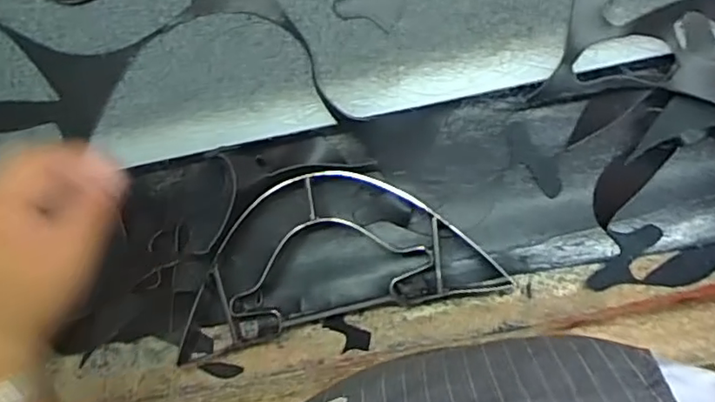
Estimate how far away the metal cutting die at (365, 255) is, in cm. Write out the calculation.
Endpoints: (179, 353), (511, 276)
True size ≈ 26.8 cm
Apparent size = √((511 − 179)² + (353 − 276)²) = 341 px
Focal length ≈ 610 px
Depth = focal length × true size / apparent size = 610 × 26.8 / 341 = 47.9 cm
